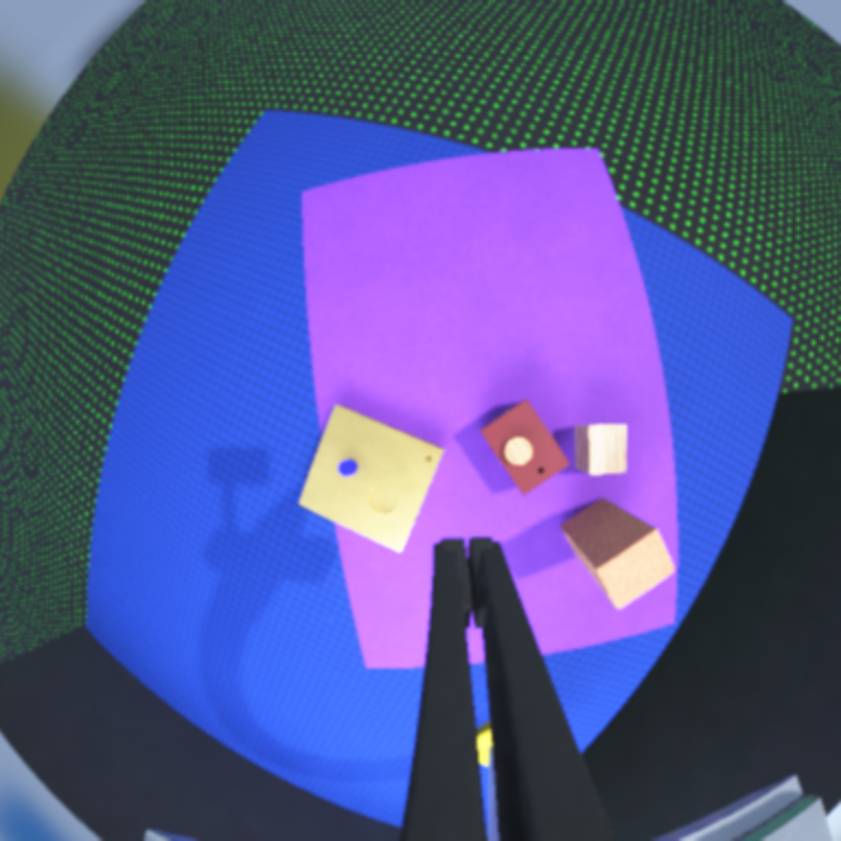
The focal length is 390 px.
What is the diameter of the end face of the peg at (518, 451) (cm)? 2.4 cm
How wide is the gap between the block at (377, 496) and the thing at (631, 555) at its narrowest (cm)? 14.4 cm
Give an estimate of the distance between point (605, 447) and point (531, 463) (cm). 7.3 cm
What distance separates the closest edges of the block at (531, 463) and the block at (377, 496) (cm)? 3.9 cm
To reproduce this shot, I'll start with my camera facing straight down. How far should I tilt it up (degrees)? 8°
